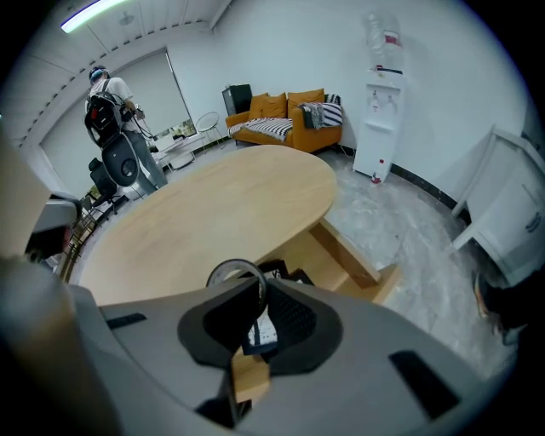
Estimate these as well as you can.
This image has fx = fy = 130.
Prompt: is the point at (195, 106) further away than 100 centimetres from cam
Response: yes

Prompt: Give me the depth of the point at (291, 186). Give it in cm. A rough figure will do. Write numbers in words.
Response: twenty-seven centimetres

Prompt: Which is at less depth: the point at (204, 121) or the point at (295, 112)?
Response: the point at (295, 112)

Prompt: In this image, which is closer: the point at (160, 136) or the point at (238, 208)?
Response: the point at (238, 208)

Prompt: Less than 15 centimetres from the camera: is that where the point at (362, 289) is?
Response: no

